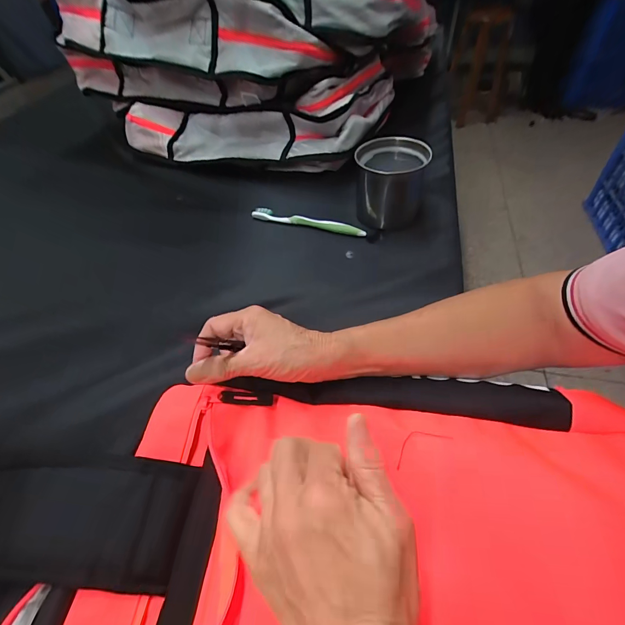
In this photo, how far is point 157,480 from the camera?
0.857 feet

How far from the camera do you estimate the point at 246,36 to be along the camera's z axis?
53.5cm

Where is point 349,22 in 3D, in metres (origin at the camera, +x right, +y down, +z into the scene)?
(0.058, -0.458, 0.524)

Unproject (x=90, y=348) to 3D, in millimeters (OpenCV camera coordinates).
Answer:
(-274, 44, 409)

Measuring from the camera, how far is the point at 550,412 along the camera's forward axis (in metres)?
0.287

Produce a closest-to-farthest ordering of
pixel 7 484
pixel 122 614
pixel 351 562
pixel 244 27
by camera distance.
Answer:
pixel 351 562 < pixel 122 614 < pixel 7 484 < pixel 244 27

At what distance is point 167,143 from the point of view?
24.71 inches

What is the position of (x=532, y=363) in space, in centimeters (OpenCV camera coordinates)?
(21.1, 4.9, 31.7)

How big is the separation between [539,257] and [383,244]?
163.4 cm

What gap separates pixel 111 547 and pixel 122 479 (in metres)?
0.042

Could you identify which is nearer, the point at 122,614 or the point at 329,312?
the point at 122,614

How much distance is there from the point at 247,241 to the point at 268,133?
23.6 centimetres

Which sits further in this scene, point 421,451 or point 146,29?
point 146,29

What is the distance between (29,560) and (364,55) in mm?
791

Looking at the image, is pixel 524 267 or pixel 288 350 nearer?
pixel 288 350

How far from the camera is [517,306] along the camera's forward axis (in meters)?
0.301

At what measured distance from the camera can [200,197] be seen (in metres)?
0.565

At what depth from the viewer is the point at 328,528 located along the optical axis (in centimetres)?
16.4

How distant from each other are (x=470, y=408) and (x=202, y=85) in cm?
67.5

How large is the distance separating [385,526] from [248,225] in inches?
18.42

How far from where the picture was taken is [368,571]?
15.7 centimetres

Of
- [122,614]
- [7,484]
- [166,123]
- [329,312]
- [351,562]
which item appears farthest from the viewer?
[166,123]

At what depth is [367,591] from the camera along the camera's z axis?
0.155 m
